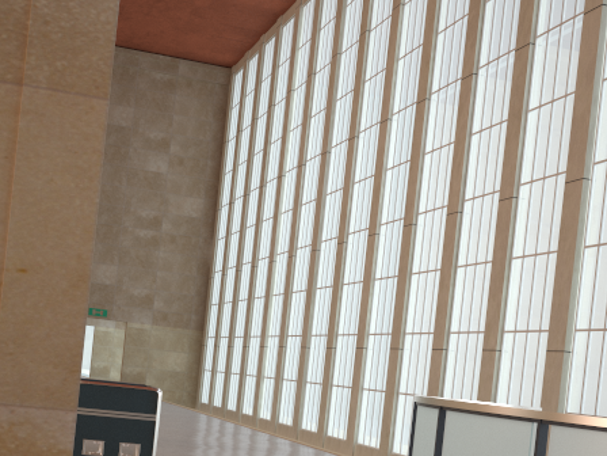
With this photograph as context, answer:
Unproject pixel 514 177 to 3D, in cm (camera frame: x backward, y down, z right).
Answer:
(-2759, -116, 481)

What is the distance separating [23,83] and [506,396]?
2000 centimetres

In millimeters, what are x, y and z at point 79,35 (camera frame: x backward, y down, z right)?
(-8228, -1227, -1454)

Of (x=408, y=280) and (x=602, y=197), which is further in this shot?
(x=408, y=280)

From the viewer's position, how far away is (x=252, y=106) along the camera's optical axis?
191 ft

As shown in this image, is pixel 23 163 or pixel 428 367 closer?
pixel 23 163

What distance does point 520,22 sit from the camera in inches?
1126

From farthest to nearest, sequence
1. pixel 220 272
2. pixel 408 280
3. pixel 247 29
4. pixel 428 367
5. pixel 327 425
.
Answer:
pixel 220 272 → pixel 247 29 → pixel 327 425 → pixel 408 280 → pixel 428 367

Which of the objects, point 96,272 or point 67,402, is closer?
point 67,402

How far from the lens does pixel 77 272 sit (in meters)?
8.07

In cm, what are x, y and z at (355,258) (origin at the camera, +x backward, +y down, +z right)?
(-3908, 99, 169)

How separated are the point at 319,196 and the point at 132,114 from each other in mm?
21455

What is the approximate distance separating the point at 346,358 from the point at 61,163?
3081cm

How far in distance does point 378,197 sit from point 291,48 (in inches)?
621

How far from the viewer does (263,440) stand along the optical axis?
33.0m

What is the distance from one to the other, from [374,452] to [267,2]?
2439cm

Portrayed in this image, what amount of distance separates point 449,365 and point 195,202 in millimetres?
34791

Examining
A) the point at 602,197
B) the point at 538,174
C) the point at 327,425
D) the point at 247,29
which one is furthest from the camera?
the point at 247,29

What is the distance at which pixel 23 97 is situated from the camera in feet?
26.6

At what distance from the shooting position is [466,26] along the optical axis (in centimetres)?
3239

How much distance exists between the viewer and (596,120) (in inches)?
963

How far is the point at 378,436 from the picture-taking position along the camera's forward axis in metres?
34.4

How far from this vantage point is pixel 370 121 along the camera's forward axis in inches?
1558
